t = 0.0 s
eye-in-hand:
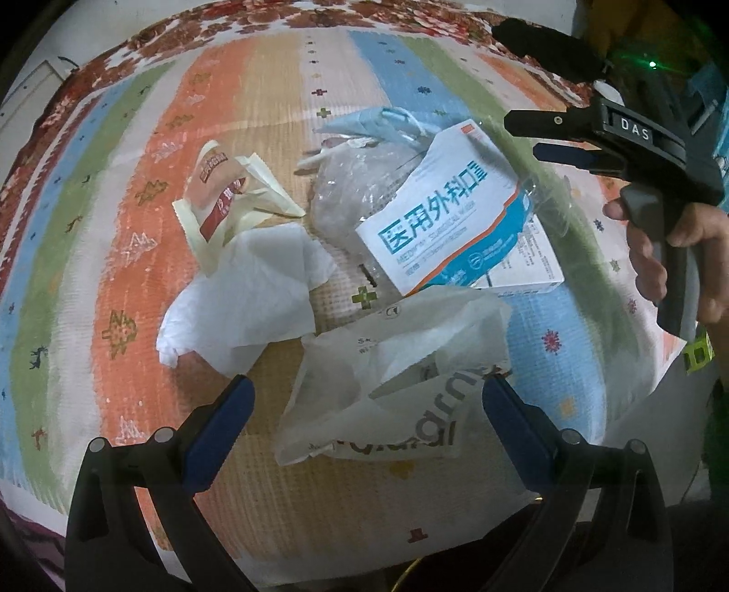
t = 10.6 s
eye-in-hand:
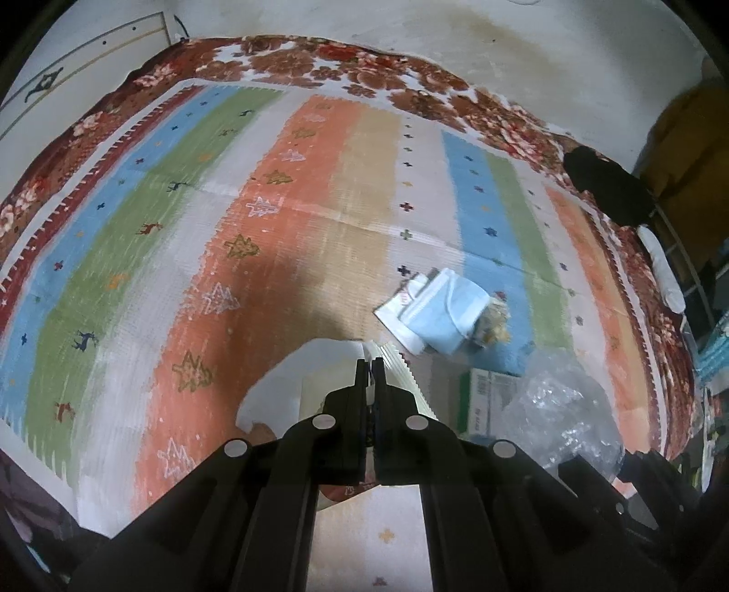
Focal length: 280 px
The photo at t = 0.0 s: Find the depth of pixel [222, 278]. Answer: 0.17 m
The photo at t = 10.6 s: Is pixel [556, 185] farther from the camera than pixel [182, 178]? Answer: yep
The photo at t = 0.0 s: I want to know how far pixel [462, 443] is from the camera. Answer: 0.16 m
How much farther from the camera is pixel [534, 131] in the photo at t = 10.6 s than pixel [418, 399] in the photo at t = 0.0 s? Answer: 0.61 m
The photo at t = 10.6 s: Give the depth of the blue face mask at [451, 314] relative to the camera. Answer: 0.29 m
